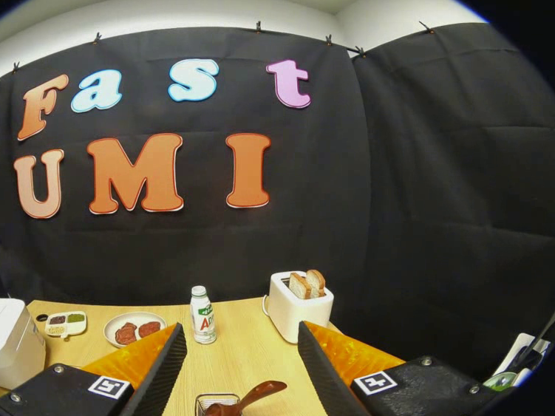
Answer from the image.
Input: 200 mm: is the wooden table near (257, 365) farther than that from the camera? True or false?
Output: true
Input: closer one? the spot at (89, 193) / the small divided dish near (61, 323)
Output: small divided dish near (61, 323)
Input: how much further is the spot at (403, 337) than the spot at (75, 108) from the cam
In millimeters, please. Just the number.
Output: 172
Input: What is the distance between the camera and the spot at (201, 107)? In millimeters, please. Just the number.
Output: 776
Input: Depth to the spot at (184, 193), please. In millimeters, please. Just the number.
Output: 787
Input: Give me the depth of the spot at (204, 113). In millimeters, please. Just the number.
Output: 783
